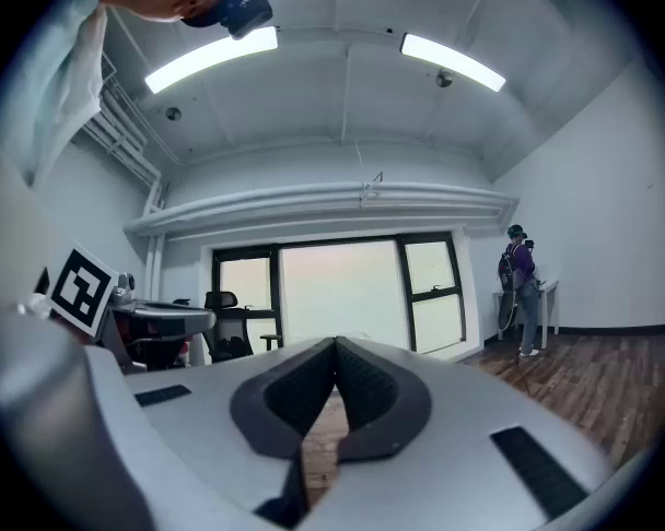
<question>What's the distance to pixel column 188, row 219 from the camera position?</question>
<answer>146 cm</answer>
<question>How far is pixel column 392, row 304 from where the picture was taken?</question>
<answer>213 cm</answer>
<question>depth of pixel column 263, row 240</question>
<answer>193 cm</answer>
